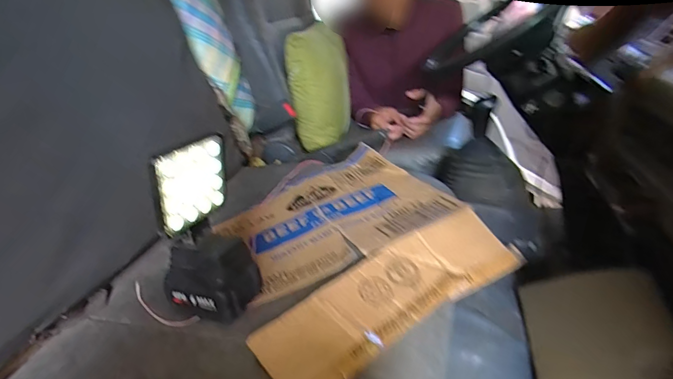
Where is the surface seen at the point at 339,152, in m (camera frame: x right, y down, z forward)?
(0.006, -0.087, 0.918)

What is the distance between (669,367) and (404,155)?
615mm

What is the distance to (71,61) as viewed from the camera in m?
0.602

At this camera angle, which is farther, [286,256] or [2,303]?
[286,256]

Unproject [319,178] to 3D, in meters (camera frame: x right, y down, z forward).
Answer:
(-0.034, -0.021, 0.772)

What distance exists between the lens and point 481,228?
584mm

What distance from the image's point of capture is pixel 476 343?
622 mm

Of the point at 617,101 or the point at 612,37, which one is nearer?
the point at 617,101

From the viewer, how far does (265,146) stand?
1.077 metres

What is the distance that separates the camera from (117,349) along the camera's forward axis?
47.9cm

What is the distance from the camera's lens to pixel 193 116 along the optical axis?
85.1 cm

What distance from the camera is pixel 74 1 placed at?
597 mm

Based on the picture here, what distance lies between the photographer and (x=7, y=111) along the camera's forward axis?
0.500 meters

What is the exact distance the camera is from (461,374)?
59.8 cm

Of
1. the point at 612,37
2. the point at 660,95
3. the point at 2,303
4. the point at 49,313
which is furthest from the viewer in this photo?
the point at 612,37

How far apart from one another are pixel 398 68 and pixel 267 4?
48.7cm

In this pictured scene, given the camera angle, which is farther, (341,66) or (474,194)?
(341,66)

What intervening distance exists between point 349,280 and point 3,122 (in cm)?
48.5

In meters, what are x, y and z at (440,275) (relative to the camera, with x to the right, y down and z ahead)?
(0.140, 0.115, 0.528)

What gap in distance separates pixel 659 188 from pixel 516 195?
0.243m

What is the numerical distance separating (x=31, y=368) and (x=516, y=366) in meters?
0.666

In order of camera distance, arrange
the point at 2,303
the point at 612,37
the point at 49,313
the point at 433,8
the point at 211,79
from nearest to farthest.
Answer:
the point at 2,303
the point at 49,313
the point at 211,79
the point at 612,37
the point at 433,8

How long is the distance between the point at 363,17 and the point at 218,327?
49.65 inches
